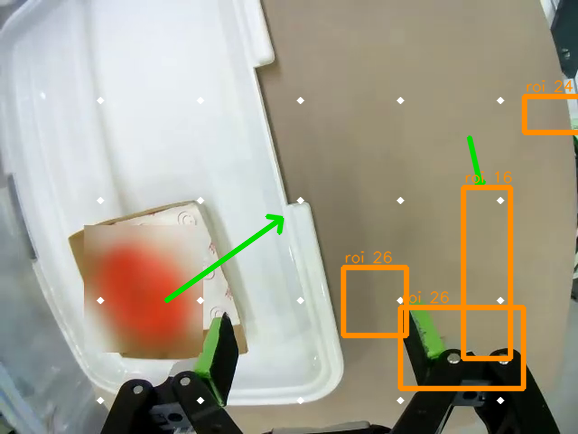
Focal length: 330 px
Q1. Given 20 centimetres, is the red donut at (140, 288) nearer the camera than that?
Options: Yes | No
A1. No

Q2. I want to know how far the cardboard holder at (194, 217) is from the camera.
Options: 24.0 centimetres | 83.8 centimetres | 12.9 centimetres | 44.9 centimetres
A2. 24.0 centimetres

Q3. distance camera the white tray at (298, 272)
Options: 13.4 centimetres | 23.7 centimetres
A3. 23.7 centimetres

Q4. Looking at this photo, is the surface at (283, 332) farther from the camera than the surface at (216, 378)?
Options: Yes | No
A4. Yes

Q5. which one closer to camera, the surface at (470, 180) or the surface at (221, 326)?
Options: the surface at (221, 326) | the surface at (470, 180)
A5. the surface at (221, 326)

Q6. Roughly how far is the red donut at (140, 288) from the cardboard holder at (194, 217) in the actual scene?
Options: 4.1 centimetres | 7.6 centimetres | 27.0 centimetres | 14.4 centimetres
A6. 7.6 centimetres

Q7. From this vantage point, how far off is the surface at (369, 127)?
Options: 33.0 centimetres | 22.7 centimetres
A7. 22.7 centimetres

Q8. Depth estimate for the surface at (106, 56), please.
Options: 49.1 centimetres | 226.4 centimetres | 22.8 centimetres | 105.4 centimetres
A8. 22.8 centimetres

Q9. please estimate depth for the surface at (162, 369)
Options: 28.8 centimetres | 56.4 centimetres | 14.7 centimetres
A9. 28.8 centimetres

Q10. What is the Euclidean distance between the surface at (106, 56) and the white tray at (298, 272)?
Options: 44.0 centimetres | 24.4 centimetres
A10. 24.4 centimetres

